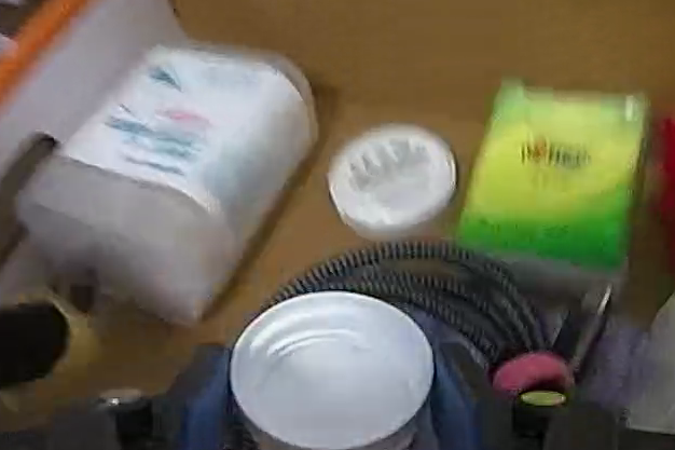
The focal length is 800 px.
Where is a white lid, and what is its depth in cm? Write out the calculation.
Location: (391, 177)
Edges: (335, 204), (453, 154)
Apparent size = √((453 − 335)² + (204 − 154)²) = 128 px
Actual size ≈ 4.1 cm
Distance from the camera = focal length × actual size / apparent size = 800 × 4.1 / 128 = 25.6 cm
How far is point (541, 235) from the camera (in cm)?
21.7
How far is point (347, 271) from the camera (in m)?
0.226
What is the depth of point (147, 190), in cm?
22.7
